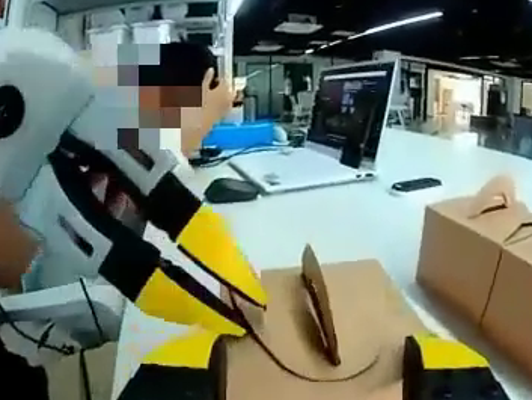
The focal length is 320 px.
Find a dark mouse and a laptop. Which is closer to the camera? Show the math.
Dark mouse: at (223, 189), depth ~ 54.6 cm
Laptop: at (347, 127), depth ~ 75.2 cm
Compare the depths: 54.6 < 75.2
Answer: dark mouse
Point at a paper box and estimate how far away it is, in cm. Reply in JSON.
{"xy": [467, 230], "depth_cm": 23.7}
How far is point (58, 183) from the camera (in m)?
0.113
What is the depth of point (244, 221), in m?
0.464
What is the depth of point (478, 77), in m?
5.060
